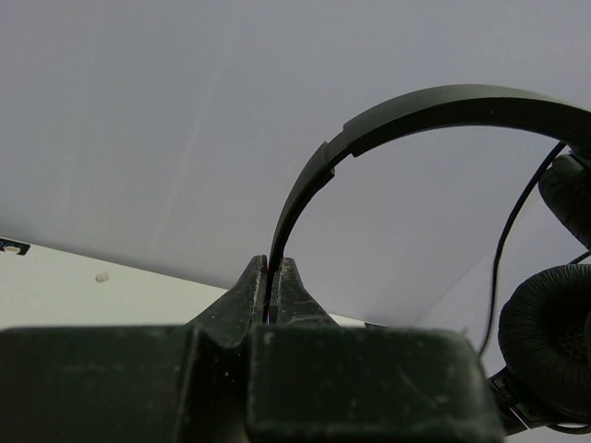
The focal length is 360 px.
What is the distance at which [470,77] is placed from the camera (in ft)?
2.262

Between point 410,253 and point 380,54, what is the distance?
513 millimetres

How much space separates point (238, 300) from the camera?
0.097 metres

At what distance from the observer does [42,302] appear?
2.221 ft

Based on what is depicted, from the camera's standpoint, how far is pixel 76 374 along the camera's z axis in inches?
1.27

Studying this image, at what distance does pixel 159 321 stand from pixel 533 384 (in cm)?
72.6

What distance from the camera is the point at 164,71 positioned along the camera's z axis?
24.17 inches

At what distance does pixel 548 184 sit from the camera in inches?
5.01

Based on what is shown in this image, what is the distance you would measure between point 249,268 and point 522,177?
3.040 ft

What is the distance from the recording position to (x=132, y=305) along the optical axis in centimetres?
76.2

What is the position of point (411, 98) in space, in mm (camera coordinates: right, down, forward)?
(34, -35, 101)

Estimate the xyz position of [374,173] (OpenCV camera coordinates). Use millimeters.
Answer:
(188, -112, 794)

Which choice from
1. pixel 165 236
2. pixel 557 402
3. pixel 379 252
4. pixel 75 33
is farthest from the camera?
pixel 379 252

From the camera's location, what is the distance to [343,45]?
0.629 metres

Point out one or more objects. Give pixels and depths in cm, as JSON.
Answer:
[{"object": "headband", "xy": [388, 114], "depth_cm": 9.9}, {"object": "padded earcup", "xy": [549, 342], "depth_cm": 15.8}]

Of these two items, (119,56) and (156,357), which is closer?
(156,357)

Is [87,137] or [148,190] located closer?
[87,137]

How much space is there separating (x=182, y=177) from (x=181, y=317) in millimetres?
307
